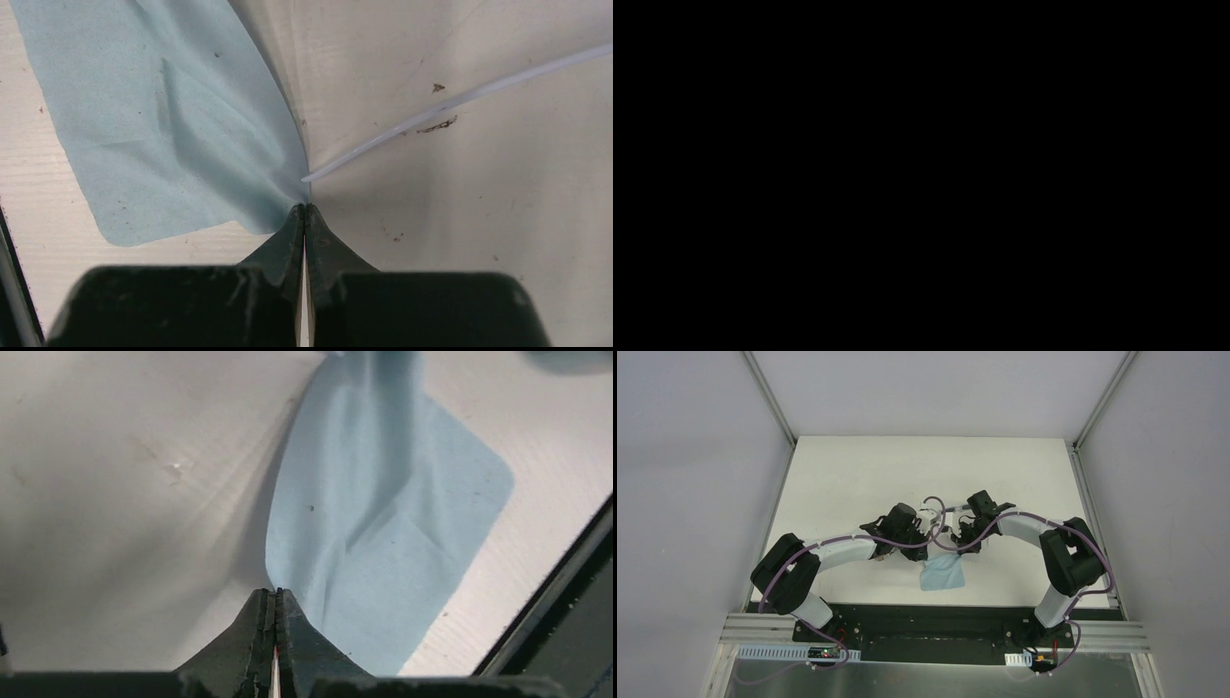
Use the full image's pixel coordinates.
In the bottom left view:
farther one between the spot at x=234, y=596 and the spot at x=570, y=381 - the spot at x=570, y=381
the spot at x=471, y=560 distance from lens - 22.2 centimeters
foreground pick, the spot at x=361, y=371 vs the spot at x=85, y=527 - the spot at x=85, y=527
spatial distance the spot at x=388, y=513 to the spot at x=85, y=527 - 12.7 centimeters
the spot at x=388, y=513 z-depth - 19.9 centimeters
